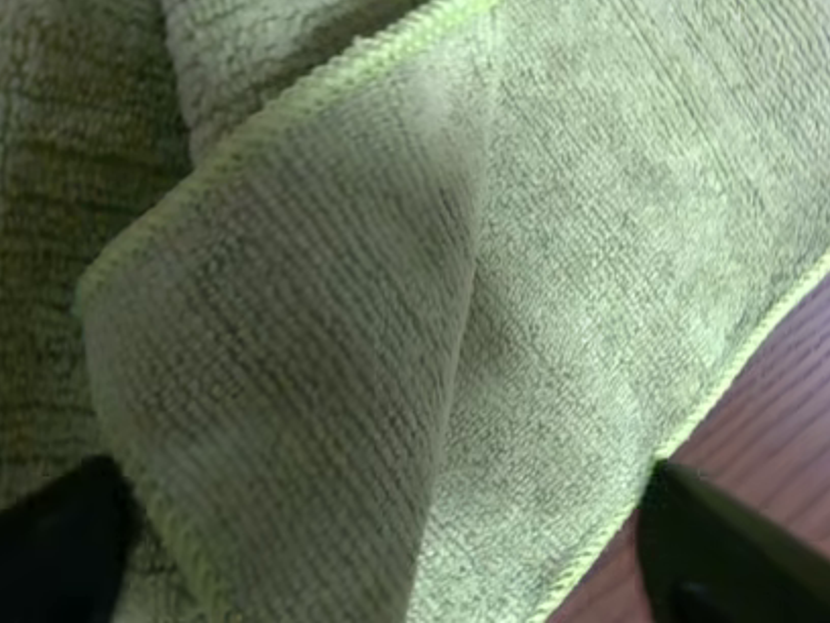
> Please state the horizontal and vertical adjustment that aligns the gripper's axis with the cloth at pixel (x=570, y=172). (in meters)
right: 0.041 m, up: 0.027 m
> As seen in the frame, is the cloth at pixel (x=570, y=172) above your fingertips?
yes
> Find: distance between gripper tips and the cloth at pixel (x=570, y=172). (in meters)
approx. 0.080 m
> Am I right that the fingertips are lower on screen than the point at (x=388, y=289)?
yes
